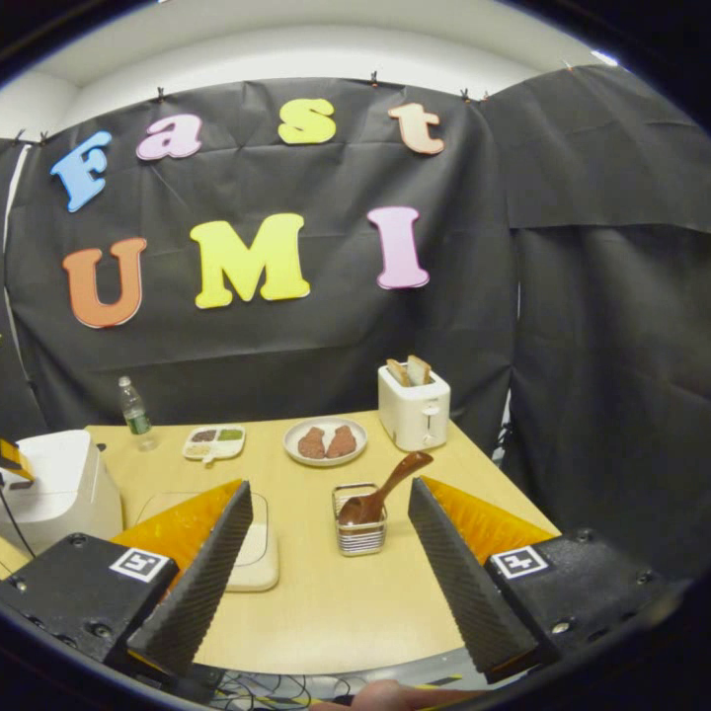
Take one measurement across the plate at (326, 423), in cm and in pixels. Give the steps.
Actual span: about 19.6 cm
Opposite edges: (283, 441), (366, 441)
Span in the image = 366 - 283 = 83 px
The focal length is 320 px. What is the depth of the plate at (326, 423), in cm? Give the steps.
Distance = focal length * actual span / span in the image = 320 * 19.6 / 83 = 75.6 cm
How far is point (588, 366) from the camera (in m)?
0.663
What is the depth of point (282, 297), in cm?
91.4
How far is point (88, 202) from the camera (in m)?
0.671
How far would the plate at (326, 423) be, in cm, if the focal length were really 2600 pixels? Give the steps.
Distance = focal length * actual span / span in the image = 2600 * 19.6 / 83 = 614.0 cm
